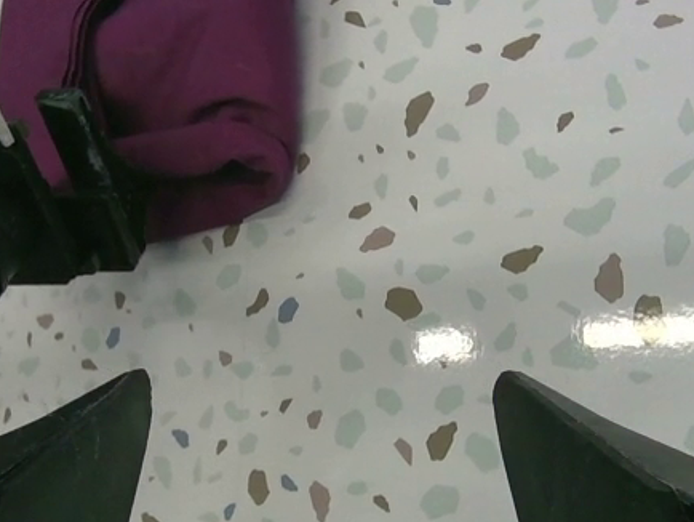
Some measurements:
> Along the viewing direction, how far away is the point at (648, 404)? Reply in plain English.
Roughly 25.3 centimetres from the viewpoint.
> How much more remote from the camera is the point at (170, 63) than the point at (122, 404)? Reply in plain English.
The point at (170, 63) is farther by 25.8 centimetres.
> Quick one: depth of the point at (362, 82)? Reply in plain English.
I'd estimate 36.2 centimetres.
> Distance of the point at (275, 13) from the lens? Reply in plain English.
The camera is 36.3 centimetres from the point at (275, 13).
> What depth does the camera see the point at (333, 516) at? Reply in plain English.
30.9 centimetres, roughly.
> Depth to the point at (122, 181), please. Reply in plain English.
The point at (122, 181) sits about 34.2 centimetres away.
